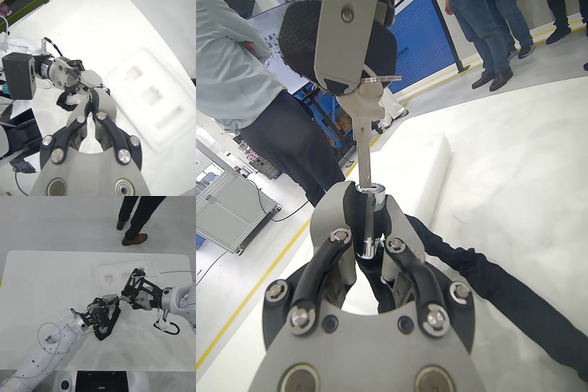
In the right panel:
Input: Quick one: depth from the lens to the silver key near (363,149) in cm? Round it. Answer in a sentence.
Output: The z-distance from the camera to the silver key near (363,149) is 10cm.
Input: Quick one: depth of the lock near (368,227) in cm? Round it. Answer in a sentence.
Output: The z-distance from the camera to the lock near (368,227) is 11cm.
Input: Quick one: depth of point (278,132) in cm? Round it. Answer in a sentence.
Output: The z-distance from the camera to point (278,132) is 71cm.
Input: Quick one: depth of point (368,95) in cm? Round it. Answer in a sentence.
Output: The z-distance from the camera to point (368,95) is 9cm.
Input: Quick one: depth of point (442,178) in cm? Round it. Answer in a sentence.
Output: The z-distance from the camera to point (442,178) is 30cm.
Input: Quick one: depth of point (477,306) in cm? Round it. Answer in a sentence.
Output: The z-distance from the camera to point (477,306) is 17cm.
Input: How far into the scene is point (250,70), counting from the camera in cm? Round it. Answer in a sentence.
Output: From the lens, point (250,70) is about 61cm away.
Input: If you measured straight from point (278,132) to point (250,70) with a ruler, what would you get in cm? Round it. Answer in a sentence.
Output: The estimated distance from point (250,70) to point (278,132) is 25cm.
